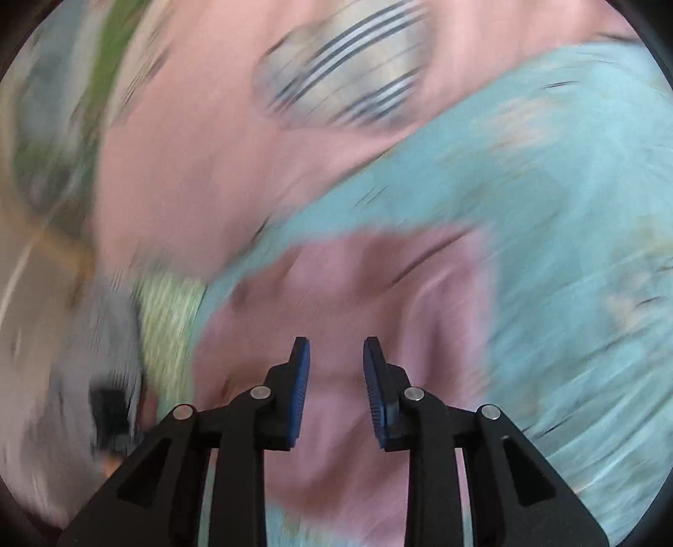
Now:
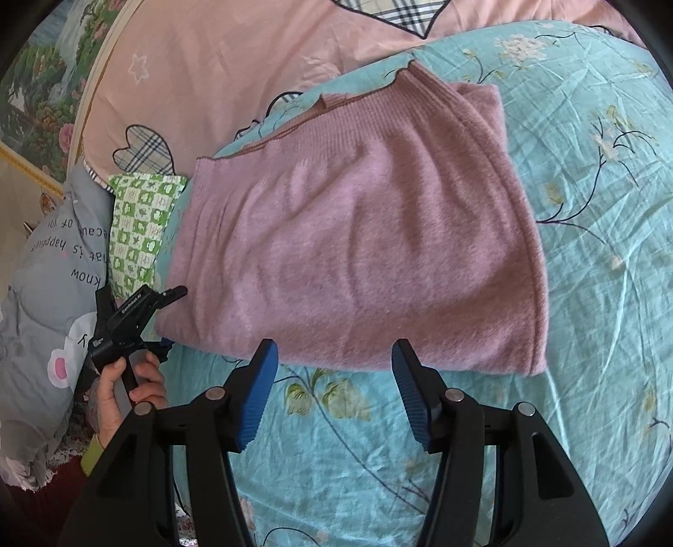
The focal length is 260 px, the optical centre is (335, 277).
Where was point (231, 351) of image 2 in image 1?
hidden
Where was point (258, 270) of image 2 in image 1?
hidden
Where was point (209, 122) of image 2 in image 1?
[207, 247]
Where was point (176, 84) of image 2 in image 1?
[165, 216]
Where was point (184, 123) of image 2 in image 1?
[185, 248]
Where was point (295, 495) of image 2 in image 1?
out of view
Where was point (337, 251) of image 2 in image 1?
[306, 441]
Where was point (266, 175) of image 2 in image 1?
[256, 328]
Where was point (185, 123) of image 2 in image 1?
[186, 248]
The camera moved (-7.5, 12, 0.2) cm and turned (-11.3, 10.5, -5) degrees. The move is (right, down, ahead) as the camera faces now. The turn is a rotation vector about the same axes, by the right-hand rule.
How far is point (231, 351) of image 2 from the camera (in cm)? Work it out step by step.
Same point in image 1: hidden, so can't triangulate
Depth by eye ≈ 24.5 cm
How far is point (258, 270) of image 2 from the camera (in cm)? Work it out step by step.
Same point in image 1: hidden, so can't triangulate
Depth by eye ≈ 24.5 cm
